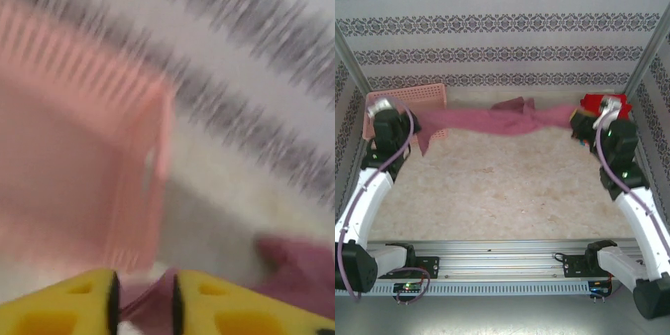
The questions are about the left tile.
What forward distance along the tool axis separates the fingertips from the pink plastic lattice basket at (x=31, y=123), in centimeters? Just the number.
35.1
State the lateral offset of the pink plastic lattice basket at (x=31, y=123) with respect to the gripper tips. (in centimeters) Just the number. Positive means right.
-13.4
